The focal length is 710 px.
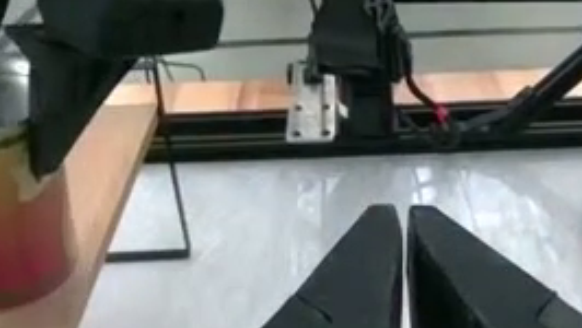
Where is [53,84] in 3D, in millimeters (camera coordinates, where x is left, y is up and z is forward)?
(94, 32, 288)

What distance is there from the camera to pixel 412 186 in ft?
2.195

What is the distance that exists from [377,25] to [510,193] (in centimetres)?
19.8

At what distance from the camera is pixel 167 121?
767 mm

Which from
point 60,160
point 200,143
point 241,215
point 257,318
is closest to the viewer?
point 60,160

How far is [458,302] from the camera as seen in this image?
75 millimetres

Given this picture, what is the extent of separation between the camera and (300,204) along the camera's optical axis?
660mm

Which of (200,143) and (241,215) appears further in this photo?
(200,143)

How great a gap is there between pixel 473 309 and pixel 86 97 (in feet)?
0.820

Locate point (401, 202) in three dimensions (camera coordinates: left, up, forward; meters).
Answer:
(-0.102, -0.035, 0.651)

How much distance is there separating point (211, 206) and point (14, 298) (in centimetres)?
32.0

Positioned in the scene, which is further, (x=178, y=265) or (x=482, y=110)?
(x=482, y=110)

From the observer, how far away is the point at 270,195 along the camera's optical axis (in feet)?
2.221

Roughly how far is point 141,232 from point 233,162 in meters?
0.129

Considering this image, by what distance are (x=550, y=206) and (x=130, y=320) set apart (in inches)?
14.54

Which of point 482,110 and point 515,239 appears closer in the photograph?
point 515,239

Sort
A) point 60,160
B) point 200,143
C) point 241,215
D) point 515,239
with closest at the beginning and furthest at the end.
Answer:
point 60,160
point 515,239
point 241,215
point 200,143

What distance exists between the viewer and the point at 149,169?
726mm

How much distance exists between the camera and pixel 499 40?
8.319 ft

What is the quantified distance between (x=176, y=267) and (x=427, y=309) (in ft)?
1.739

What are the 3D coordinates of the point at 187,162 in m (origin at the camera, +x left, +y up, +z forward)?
(0.104, 0.002, 0.735)

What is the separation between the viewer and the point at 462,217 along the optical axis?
625mm

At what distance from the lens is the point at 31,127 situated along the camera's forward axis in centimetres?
30.8
